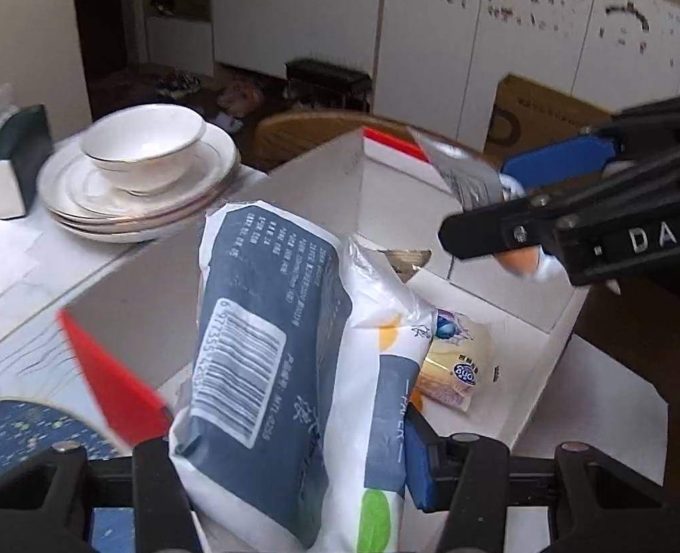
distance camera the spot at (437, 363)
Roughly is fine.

12 in

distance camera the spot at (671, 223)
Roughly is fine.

4 in

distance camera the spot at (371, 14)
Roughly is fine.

73 in

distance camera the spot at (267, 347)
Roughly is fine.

4 in

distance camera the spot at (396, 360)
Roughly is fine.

6 in

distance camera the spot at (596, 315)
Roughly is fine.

59 in

